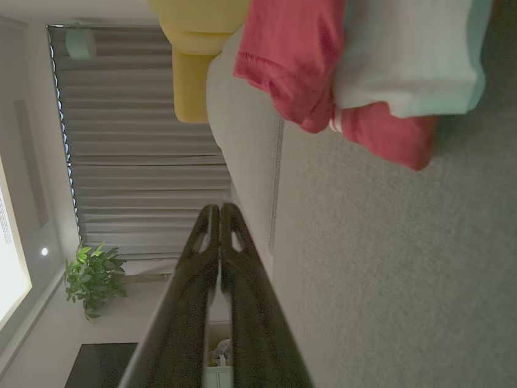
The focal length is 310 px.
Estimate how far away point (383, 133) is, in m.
0.136
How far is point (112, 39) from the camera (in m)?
3.319
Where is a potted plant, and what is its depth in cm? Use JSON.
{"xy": [94, 272], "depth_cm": 333.2}
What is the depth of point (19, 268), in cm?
314.7
